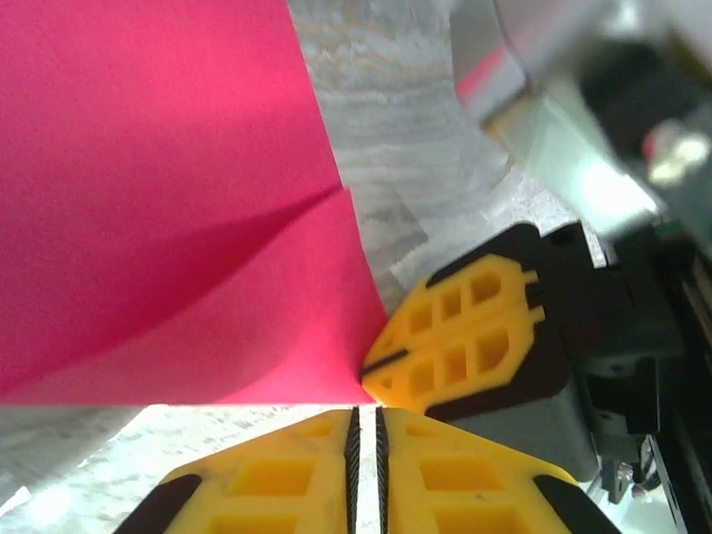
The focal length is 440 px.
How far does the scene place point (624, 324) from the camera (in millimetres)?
88

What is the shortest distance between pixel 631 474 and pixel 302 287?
37.0 cm

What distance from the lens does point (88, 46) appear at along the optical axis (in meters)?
0.084

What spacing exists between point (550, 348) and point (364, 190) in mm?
71

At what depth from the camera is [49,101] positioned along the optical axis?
0.081 m

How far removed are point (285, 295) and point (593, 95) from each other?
89 millimetres

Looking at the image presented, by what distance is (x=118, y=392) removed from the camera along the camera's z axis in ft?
0.314

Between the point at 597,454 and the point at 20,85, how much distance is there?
157mm

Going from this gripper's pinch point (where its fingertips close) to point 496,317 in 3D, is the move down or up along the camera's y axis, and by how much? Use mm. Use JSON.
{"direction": "up", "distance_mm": 22}

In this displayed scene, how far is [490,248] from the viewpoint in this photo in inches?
4.97

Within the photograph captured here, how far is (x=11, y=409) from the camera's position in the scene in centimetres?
8.4

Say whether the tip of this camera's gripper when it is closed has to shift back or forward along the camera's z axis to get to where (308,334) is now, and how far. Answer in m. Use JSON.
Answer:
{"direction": "forward", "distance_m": 0.034}

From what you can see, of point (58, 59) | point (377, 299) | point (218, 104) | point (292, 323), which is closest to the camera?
point (58, 59)

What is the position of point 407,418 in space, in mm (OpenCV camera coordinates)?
(9, 28, 82)

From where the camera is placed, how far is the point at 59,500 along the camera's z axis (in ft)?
0.299

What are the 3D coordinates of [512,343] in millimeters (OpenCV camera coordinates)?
(36, 18, 103)

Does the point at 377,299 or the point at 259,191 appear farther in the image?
the point at 377,299

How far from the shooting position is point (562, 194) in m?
0.062

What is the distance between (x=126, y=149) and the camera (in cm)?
9.0

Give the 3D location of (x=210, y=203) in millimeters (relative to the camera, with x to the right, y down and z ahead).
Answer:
(-36, -15, 104)

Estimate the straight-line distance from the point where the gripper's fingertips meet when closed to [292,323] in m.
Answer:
0.041

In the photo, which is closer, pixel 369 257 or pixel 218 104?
pixel 218 104

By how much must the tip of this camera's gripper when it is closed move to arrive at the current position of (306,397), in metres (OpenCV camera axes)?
(-0.018, 0.004, 0.038)

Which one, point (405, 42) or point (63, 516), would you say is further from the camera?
point (405, 42)

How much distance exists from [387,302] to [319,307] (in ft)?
0.100

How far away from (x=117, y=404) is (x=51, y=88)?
66 millimetres

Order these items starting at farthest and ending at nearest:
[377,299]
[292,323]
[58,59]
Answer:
[377,299], [292,323], [58,59]
